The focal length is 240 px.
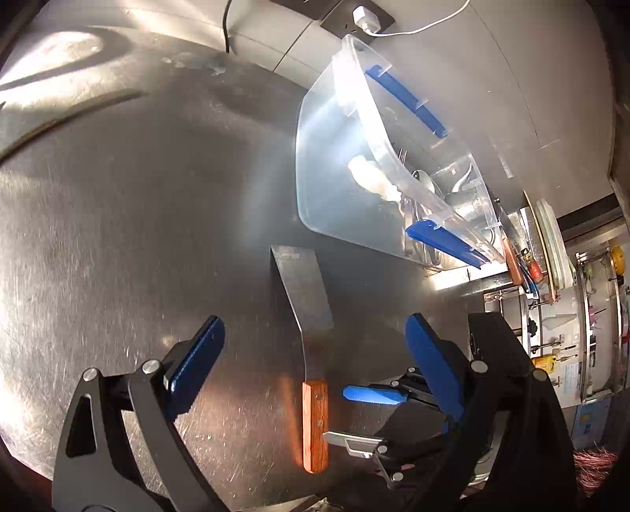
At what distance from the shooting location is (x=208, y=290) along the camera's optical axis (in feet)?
0.615

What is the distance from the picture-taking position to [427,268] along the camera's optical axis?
426 mm

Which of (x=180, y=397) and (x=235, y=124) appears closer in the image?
(x=180, y=397)

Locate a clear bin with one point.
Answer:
(335,177)

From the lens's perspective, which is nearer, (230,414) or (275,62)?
(230,414)

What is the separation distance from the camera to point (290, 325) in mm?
227

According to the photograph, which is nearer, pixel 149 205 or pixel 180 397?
pixel 180 397

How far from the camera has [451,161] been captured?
51.8 cm

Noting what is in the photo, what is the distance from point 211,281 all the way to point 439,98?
0.509 metres

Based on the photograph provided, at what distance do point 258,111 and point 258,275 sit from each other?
0.227m

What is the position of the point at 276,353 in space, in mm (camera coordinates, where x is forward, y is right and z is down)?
(208, -35, 90)

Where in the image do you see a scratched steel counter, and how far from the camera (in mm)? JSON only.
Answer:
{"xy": [117, 236], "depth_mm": 148}

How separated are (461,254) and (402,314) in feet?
0.402

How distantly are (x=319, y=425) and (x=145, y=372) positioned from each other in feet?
0.628

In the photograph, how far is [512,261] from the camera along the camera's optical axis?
478 mm

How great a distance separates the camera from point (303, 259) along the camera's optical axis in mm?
254

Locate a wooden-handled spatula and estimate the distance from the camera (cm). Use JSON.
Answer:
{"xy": [310, 354], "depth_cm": 22.4}

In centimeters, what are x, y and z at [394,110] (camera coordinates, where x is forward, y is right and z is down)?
(40.1, 15.9, -28.7)

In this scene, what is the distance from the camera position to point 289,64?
0.337 m

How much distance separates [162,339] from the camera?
15.2cm
